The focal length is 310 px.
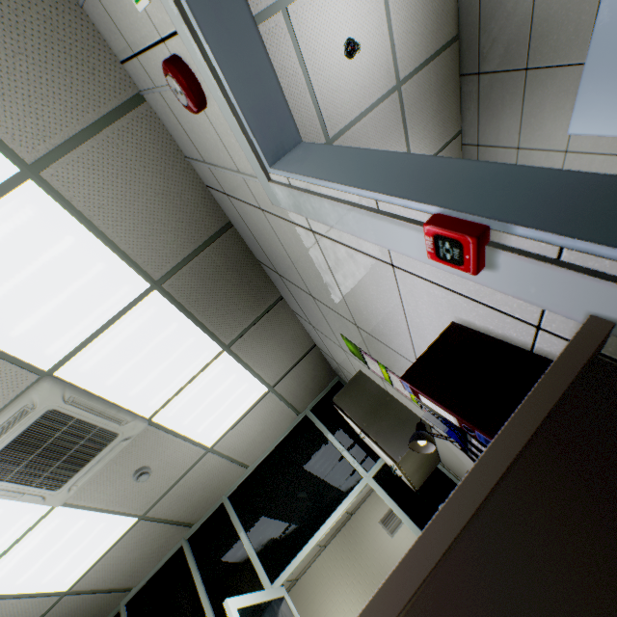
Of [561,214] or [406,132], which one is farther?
[406,132]

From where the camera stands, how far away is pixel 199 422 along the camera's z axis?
3410mm

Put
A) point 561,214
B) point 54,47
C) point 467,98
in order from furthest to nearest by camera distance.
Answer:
point 467,98 > point 54,47 > point 561,214

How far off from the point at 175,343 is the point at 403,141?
3213 mm

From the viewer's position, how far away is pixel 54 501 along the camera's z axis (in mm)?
2693

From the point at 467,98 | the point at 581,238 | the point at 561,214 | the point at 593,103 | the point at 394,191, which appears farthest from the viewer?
the point at 467,98

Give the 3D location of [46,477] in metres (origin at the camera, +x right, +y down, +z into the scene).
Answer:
(-2.16, 1.40, 2.55)

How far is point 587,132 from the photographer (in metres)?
2.88

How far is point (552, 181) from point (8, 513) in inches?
160

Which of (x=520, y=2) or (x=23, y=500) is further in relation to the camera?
(x=520, y=2)

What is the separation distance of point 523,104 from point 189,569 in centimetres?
668

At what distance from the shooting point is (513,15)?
2865 mm

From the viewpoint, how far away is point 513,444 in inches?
22.1

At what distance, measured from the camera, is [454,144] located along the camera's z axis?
158 inches

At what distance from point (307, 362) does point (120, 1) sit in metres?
3.56

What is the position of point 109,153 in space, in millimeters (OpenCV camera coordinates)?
(-1260, -980, 1953)

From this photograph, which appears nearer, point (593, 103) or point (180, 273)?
point (180, 273)

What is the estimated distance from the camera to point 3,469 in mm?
2318

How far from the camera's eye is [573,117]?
2.89 metres

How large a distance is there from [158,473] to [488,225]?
3.91 metres

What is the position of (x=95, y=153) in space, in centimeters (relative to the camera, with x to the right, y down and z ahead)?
(-132, -96, 191)

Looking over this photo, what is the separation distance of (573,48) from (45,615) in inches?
299

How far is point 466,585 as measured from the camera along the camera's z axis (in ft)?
1.75
